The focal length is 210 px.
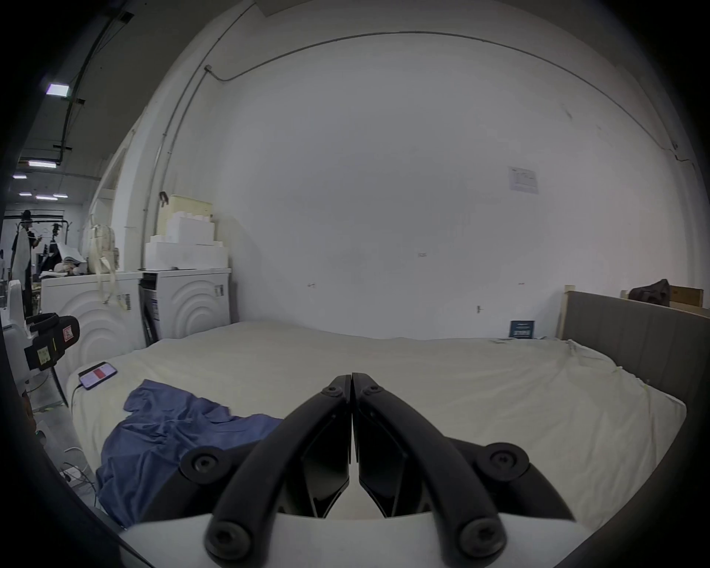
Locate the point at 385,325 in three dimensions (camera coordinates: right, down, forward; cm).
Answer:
(17.3, 23.4, 116.5)

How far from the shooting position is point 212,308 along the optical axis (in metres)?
1.14

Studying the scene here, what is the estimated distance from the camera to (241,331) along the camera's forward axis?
1.01 m

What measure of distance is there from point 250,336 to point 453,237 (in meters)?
1.19

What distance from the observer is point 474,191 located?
100.2 cm

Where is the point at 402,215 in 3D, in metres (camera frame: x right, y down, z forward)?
(0.260, -0.385, 1.107)

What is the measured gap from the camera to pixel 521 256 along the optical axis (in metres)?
0.96

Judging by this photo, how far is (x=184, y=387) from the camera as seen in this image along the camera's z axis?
0.44 meters

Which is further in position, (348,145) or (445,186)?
(348,145)

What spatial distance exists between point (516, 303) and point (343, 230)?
110.1 centimetres

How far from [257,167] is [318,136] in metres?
0.52

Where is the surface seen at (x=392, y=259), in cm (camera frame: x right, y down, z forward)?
(20.3, -14.0, 113.8)

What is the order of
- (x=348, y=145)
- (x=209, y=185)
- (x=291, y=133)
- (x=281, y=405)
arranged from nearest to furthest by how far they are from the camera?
(x=281, y=405) → (x=348, y=145) → (x=291, y=133) → (x=209, y=185)

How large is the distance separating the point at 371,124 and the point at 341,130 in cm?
20.0

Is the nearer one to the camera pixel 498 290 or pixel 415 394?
pixel 415 394

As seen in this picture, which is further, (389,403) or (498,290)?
(498,290)

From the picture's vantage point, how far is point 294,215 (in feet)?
4.12

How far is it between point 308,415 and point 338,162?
136.5 centimetres

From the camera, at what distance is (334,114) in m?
1.14

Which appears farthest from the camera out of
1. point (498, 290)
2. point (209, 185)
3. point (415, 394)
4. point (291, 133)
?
point (209, 185)

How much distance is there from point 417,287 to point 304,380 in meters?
0.77

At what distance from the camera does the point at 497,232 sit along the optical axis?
988 millimetres

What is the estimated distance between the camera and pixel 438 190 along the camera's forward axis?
104.9 centimetres
